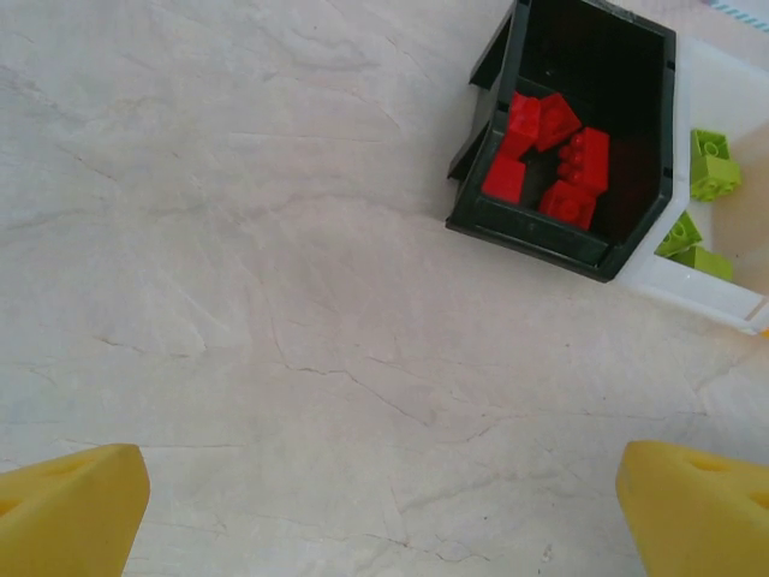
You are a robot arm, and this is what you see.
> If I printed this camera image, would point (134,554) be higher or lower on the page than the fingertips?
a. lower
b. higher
a. lower
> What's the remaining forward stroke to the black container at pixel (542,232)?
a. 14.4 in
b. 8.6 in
b. 8.6 in
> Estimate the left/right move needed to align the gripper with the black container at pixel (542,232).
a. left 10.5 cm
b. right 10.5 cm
b. right 10.5 cm
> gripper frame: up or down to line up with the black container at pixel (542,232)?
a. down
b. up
a. down
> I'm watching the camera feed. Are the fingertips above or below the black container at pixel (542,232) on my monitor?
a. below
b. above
a. below
